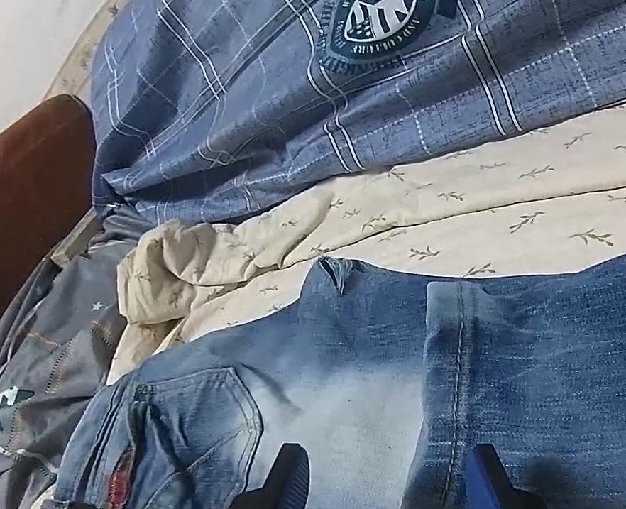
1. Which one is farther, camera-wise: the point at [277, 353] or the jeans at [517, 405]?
point at [277, 353]
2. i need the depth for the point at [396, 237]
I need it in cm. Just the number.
33.3
